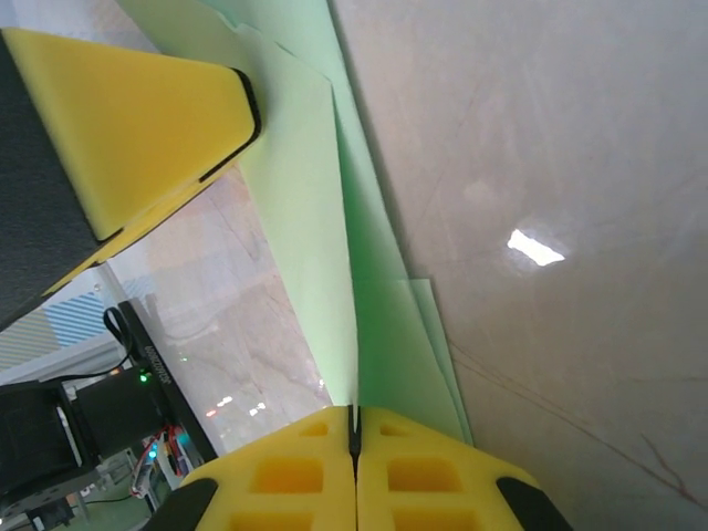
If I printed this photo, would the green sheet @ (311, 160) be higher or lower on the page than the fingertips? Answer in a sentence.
In the photo, the green sheet @ (311, 160) appears higher than the fingertips.
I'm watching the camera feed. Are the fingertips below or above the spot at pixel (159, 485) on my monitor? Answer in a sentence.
The fingertips appear above the spot at pixel (159, 485) in the photo.
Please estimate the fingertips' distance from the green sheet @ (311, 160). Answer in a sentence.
The fingertips are 58 millimeters from the green sheet @ (311, 160).
